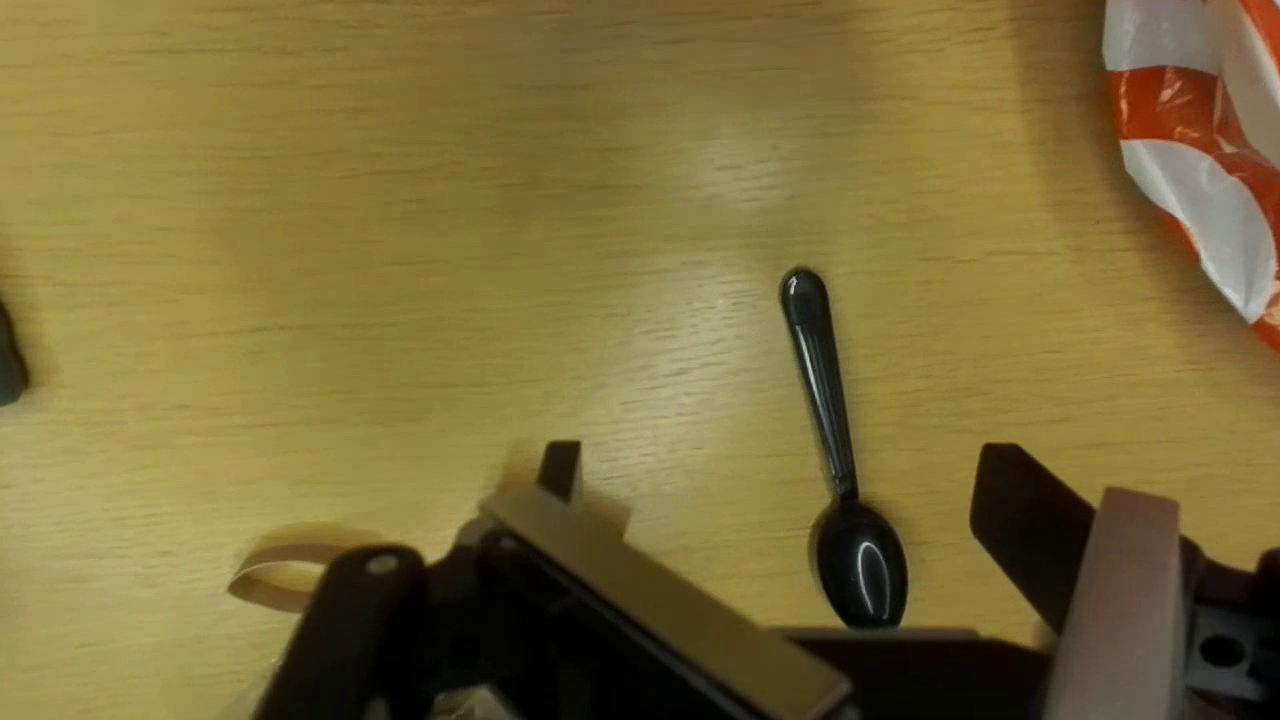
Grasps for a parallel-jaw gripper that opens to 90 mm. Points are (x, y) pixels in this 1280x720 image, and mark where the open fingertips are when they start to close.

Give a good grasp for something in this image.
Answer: [[274, 642], [278, 491]]

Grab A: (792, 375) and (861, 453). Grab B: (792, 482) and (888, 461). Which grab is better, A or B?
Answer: B

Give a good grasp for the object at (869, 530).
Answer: [[792, 456], [878, 439]]

